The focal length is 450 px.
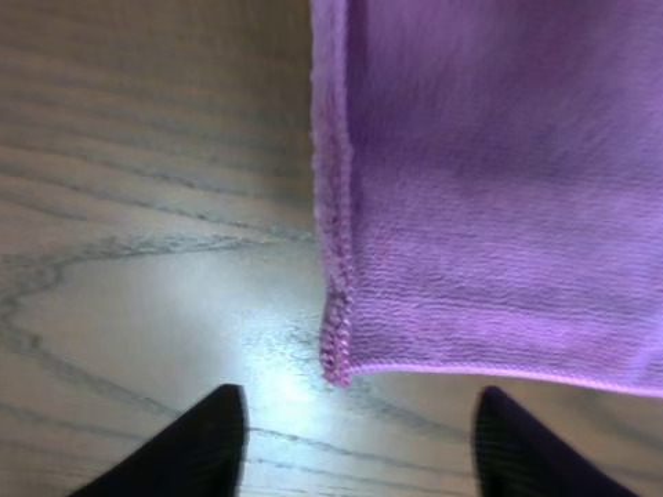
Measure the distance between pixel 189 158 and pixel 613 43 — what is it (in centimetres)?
13.2

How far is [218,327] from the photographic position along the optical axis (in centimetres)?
15.7

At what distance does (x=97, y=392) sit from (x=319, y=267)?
9.4 cm

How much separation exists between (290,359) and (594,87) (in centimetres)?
13.2

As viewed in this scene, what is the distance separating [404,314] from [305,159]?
6.0cm

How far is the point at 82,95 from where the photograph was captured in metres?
0.137

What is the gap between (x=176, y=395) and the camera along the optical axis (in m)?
0.165

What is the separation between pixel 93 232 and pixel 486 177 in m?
0.127

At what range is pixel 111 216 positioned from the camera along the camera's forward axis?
14.7 centimetres

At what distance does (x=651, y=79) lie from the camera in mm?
129

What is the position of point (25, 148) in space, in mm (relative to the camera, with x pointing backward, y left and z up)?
(-142, 94, 31)

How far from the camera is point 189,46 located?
0.132 metres

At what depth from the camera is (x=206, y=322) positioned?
15.7 centimetres

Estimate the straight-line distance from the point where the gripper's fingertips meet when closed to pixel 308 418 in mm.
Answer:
78

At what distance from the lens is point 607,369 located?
14.8cm

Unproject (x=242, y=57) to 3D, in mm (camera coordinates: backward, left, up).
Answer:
(-133, 26, 56)

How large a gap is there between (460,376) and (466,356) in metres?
0.012

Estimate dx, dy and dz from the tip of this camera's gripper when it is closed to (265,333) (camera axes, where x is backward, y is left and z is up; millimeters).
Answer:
(-62, 27, 4)

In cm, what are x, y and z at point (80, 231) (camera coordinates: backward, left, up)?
(-14.9, 8.1, 0.6)

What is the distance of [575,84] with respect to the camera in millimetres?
130

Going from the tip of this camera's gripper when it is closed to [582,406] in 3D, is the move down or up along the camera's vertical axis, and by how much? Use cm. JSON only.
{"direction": "down", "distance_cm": 2.5}

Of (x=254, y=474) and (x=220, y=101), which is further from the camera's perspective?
(x=254, y=474)

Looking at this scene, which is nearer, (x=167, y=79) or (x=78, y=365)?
(x=167, y=79)

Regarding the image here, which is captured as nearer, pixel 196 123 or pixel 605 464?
pixel 196 123

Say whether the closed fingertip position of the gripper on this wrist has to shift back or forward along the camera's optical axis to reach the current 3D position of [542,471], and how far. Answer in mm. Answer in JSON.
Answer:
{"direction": "back", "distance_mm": 35}
